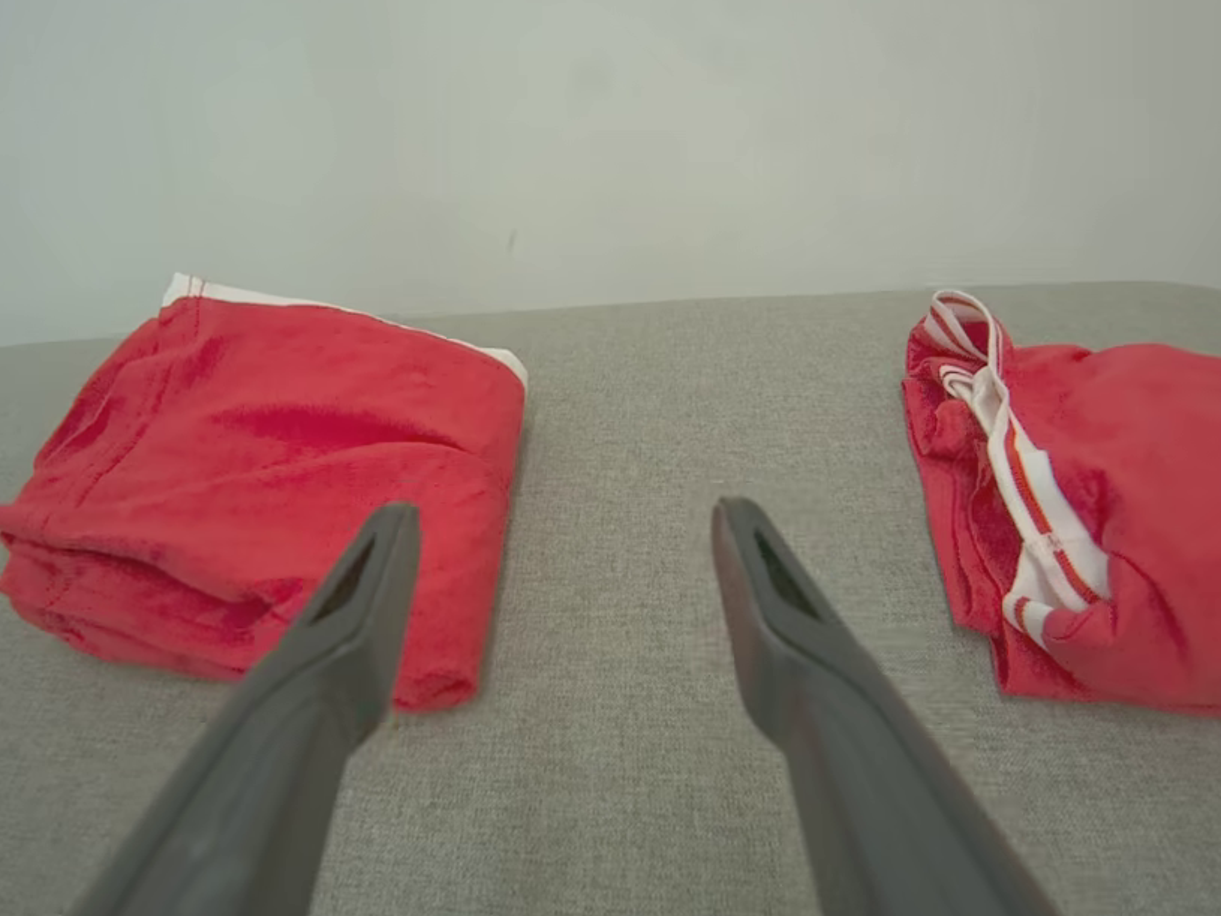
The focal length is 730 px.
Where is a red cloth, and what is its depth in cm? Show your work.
Location: (267, 419)
Endpoints: (37, 455), (504, 529)
Apparent size = √((504 - 37)² + (529 - 455)²) = 473 px
Real size ≈ 15.8 cm
Depth = focal length · real size / apparent size = 730 · 15.8 / 473 = 24.4 cm
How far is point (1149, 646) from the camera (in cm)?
17.3
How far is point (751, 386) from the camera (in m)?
0.33
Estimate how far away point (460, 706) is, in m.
0.21
